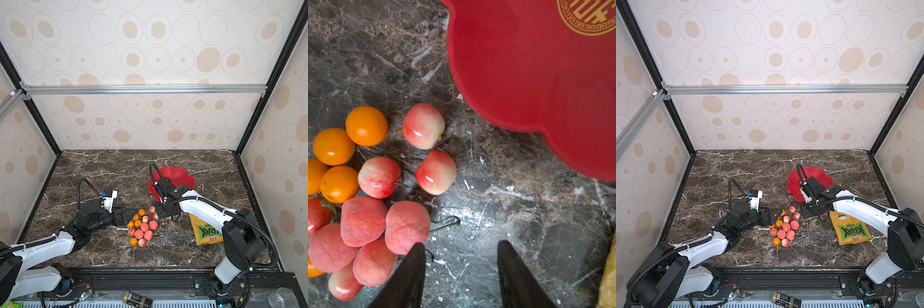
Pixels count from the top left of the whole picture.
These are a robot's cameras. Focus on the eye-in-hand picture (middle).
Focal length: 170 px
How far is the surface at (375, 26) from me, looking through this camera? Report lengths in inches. 6.2 inches.
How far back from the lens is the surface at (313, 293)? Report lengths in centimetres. 21.4 centimetres.
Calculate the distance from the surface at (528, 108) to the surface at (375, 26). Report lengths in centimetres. 15.4 centimetres.
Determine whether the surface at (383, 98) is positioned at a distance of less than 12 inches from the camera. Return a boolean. True
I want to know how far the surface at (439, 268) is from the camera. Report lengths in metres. 0.189 metres.
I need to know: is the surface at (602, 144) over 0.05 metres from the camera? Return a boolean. True
